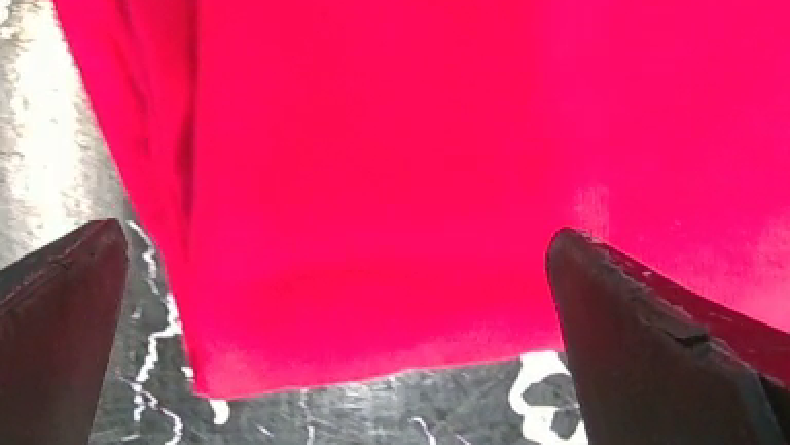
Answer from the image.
How far forward is the crimson t-shirt @ (511, 15), measured from the fingertips along where the gripper points? -> About 0.041 m
Right or left: which way to slide the gripper toward the crimson t-shirt @ (511, 15)? -> Right
